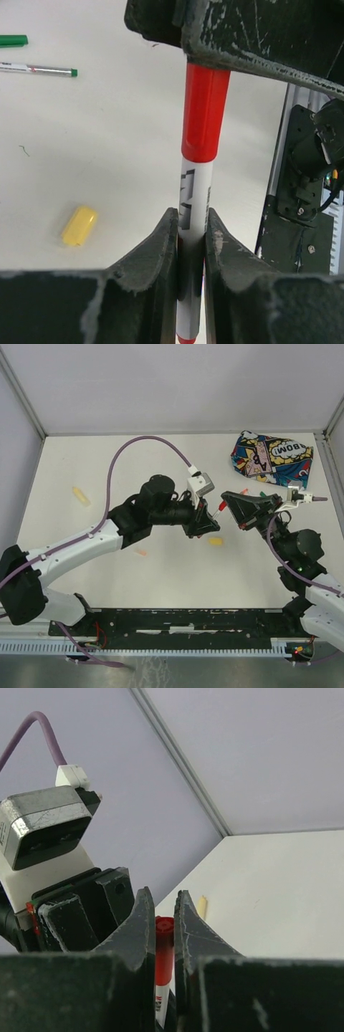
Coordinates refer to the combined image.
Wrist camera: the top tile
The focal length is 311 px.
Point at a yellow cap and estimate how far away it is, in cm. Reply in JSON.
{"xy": [79, 224], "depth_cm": 33.0}
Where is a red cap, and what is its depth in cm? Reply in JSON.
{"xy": [204, 115], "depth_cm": 8.5}
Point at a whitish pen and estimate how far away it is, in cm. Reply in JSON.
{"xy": [195, 183], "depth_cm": 9.7}
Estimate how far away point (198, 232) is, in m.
0.107
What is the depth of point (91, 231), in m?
0.347
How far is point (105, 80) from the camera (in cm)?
41.7
